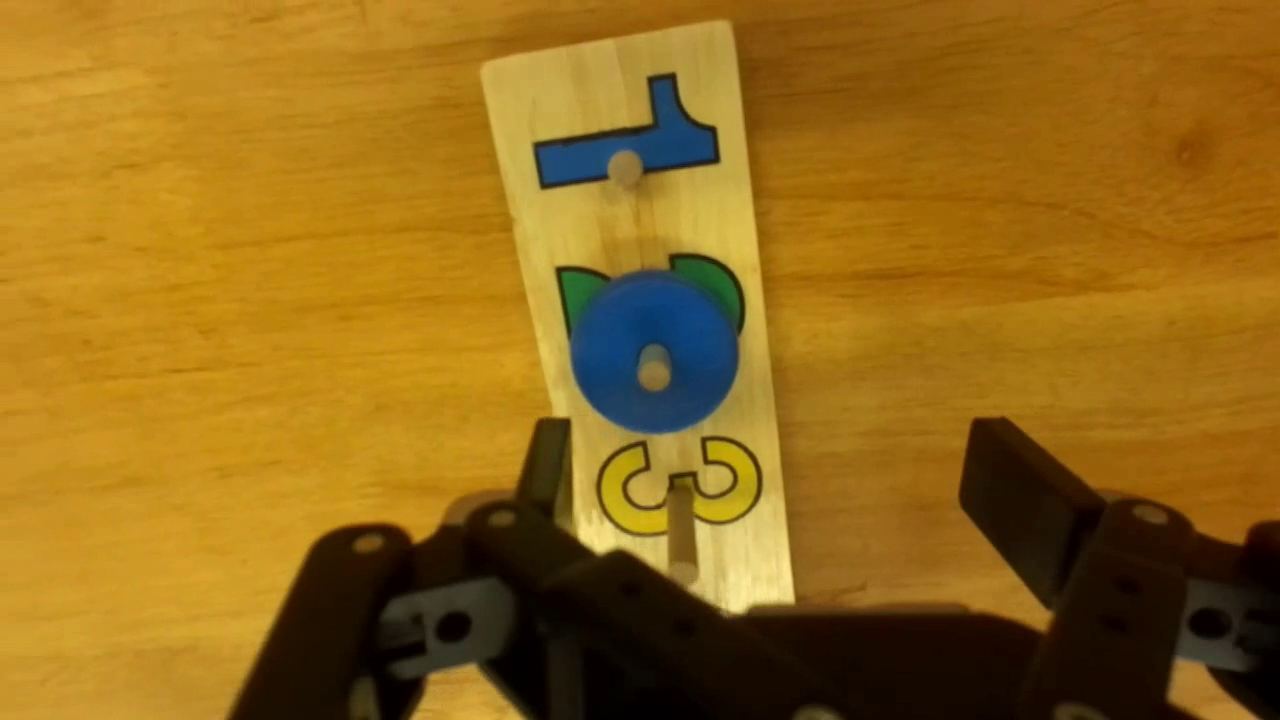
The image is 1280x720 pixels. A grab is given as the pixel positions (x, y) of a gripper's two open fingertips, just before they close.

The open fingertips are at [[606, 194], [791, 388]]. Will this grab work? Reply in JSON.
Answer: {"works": false, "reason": "slips"}

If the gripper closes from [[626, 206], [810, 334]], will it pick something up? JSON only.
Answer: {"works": false, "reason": "slips"}

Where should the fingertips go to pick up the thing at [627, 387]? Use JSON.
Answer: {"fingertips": [[528, 352], [781, 346]]}

